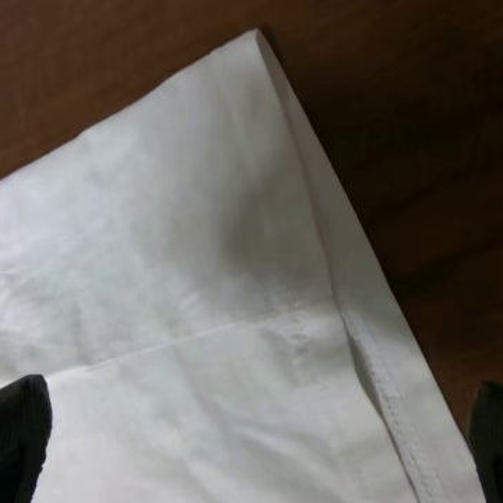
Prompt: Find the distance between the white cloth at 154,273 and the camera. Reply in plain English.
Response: Looks like 18.4 cm.

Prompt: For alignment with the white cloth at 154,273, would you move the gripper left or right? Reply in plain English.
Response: I'm going with left.

